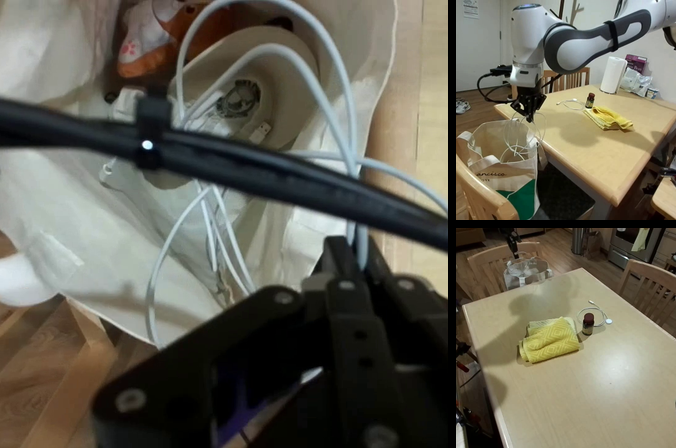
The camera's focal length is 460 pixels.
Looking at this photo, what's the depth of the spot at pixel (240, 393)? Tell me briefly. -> Around 10.8 cm.
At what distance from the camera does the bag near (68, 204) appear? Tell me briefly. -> Approximately 31.1 cm.
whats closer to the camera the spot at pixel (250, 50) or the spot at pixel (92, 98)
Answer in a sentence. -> The spot at pixel (250, 50) is closer.
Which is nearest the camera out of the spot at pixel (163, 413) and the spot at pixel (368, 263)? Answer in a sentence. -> The nearer one is the spot at pixel (163, 413).
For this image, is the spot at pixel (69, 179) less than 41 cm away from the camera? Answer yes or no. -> Yes
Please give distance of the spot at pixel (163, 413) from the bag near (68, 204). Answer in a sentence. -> It's about 24.7 cm.
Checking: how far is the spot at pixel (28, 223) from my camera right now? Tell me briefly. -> Depth: 27.9 cm.
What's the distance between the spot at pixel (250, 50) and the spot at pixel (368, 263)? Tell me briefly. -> Somewhere around 31.1 cm.
